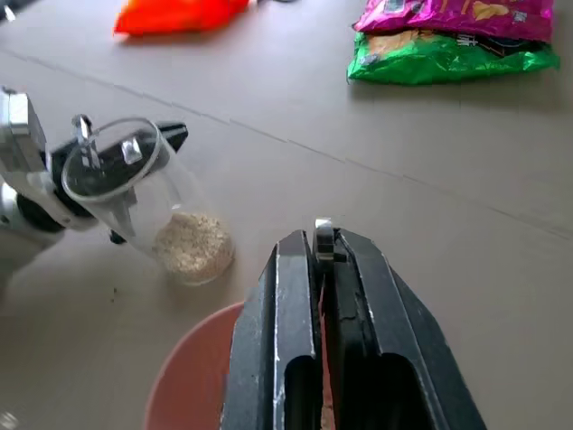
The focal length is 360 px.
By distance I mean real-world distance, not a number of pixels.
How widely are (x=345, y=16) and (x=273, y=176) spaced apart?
10.44 inches

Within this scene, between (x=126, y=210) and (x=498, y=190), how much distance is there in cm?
29.2

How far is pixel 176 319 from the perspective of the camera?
27.9cm

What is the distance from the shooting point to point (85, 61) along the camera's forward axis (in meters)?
0.506

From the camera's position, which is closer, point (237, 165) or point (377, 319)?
point (377, 319)

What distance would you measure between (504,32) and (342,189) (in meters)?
0.224

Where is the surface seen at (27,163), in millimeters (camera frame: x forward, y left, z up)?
(230, 168, 33)

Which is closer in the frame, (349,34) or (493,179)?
(493,179)

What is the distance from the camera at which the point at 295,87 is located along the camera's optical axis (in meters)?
0.400

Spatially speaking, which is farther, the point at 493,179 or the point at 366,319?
the point at 493,179

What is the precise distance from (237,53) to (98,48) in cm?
22.9

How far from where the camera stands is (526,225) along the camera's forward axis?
280mm

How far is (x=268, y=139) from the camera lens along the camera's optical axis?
363mm

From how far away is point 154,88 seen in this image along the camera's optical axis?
44.2 cm

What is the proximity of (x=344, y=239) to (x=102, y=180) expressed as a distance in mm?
207

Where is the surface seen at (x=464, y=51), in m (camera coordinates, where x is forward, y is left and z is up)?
(0.356, -0.176, 0.162)

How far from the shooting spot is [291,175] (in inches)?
13.21

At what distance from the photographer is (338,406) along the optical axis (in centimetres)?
6.5

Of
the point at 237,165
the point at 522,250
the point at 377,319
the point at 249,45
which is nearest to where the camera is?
the point at 377,319

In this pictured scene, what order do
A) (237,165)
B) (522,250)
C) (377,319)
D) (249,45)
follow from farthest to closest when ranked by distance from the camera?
1. (249,45)
2. (237,165)
3. (522,250)
4. (377,319)

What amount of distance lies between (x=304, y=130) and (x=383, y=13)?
15.9cm

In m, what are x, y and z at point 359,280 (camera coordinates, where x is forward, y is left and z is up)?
(0.072, -0.015, -0.013)

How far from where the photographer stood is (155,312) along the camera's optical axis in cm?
28.5
